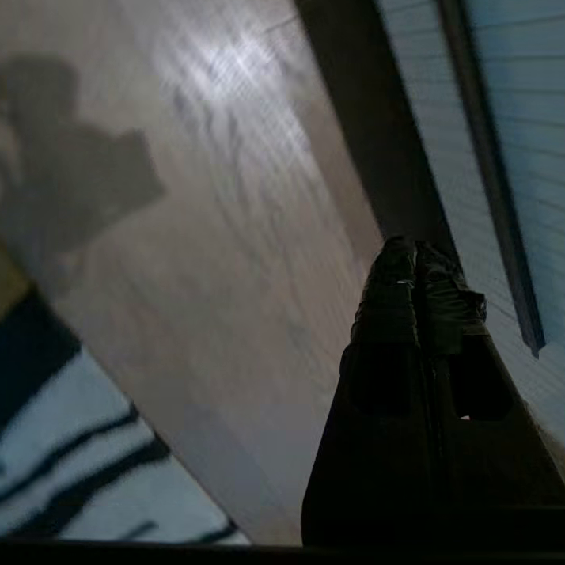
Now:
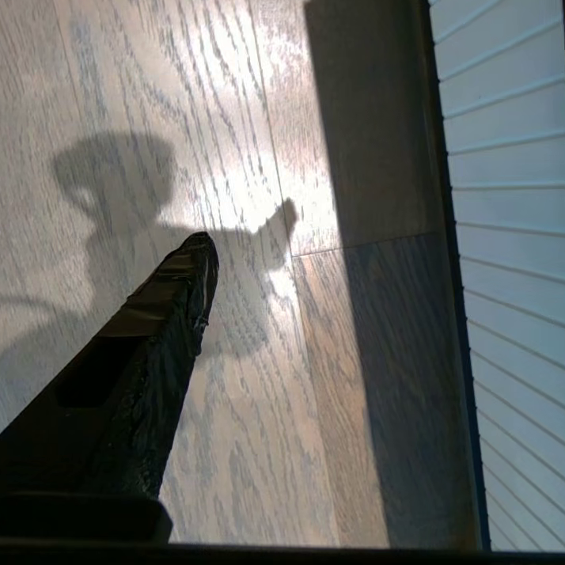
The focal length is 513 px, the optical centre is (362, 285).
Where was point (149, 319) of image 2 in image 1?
on the gripper
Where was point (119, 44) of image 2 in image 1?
out of view
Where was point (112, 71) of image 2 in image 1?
out of view
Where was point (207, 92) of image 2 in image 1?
out of view
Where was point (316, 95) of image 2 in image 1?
out of view
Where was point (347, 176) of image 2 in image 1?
out of view
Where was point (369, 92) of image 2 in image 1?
out of view
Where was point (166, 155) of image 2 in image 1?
out of view
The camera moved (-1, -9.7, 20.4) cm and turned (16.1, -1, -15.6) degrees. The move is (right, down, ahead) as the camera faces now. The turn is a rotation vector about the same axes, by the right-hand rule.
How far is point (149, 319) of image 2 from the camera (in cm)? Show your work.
In image 1: it moves with the camera, so can't triangulate
Depth ≈ 9.4 cm
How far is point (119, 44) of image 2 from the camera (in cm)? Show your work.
In image 1: out of view, so can't triangulate
Depth ≈ 36.1 cm
